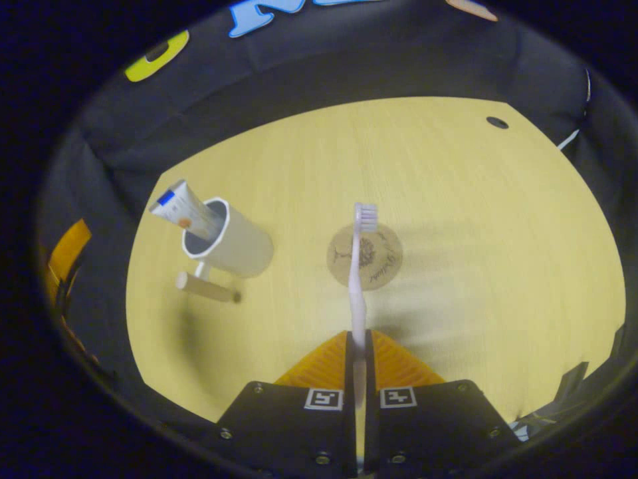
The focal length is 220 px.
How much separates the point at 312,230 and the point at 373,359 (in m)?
0.19

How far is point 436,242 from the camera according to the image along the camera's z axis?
0.21m

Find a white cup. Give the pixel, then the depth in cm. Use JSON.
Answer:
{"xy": [232, 244], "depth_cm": 19.6}

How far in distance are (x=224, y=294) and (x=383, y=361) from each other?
0.19 metres

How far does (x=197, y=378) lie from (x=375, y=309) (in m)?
0.29

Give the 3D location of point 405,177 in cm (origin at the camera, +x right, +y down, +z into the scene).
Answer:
(11.0, -9.5, 26.4)

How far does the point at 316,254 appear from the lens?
247 millimetres

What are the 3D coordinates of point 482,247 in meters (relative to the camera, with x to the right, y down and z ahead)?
(0.182, 0.006, 0.196)

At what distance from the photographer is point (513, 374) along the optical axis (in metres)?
0.12

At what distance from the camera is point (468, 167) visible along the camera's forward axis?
0.822 ft

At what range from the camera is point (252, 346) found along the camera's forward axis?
220 mm

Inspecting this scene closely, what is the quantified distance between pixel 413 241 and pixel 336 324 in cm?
13.1

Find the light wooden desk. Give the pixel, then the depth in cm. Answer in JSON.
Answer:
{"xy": [465, 219], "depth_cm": 21.6}

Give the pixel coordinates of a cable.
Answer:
[569, 138]

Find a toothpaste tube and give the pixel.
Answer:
(180, 209)

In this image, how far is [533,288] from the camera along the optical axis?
0.504ft

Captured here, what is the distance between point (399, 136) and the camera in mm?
314

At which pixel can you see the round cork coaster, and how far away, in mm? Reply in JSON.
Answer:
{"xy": [376, 261], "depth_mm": 222}

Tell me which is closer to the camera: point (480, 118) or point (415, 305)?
point (415, 305)

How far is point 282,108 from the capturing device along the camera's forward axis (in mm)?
469

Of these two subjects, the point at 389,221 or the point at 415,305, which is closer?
the point at 415,305

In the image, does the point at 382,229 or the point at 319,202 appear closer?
the point at 382,229

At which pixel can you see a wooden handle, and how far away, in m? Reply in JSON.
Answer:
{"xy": [205, 287], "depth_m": 0.199}
